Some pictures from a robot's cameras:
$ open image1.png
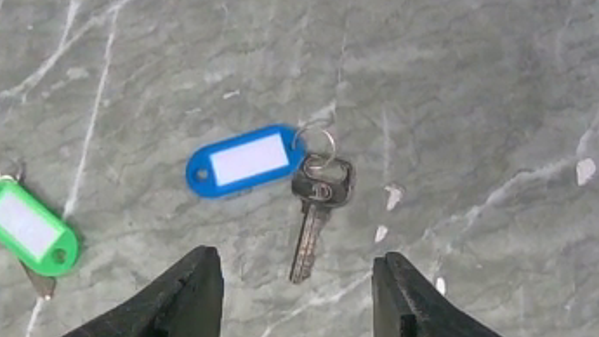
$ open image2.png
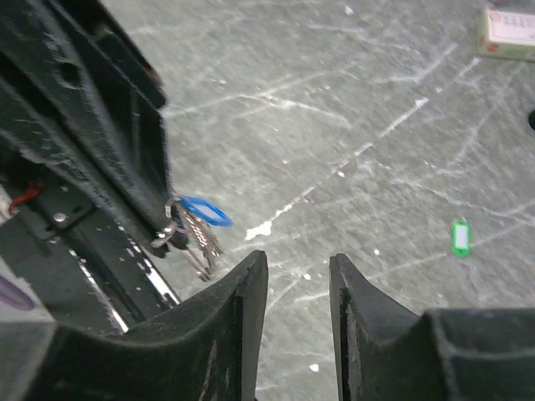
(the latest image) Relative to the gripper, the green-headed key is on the right.
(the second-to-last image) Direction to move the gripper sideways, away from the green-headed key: right.
